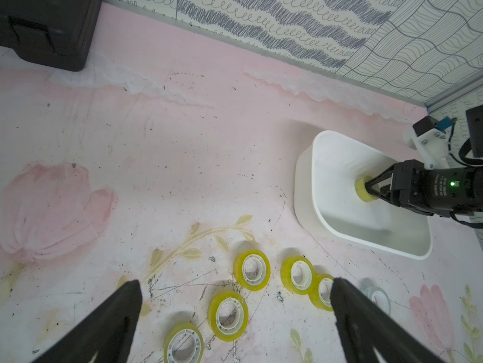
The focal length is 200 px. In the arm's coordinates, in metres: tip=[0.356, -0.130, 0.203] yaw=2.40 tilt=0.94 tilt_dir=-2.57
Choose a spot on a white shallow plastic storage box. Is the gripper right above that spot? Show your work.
White shallow plastic storage box: at (304, 175)
Where the gripper would land: (187, 282)
Error right in the image: about 0.161 m
Error up in the image: about 0.139 m
Image right, in the arm's axes = (cos(yaw), sin(yaw)) = (cos(2.40), sin(2.40)) = (-0.737, 0.675)
Image up, in the arm's axes = (-sin(yaw), cos(yaw)) = (-0.675, -0.737)
Move = error right * image right + error up * image up = 0.161 * (-0.737, 0.675) + 0.139 * (-0.675, -0.737) = (-0.212, 0.006) m
Target = tip + move = (0.356, -0.130) + (-0.212, 0.006) = (0.144, -0.124) m
Length of the move = sqrt((-0.212)^2 + 0.006^2) = 0.212 m
Lined up (within 0.02 m)? 0.212 >= 0.02, so no
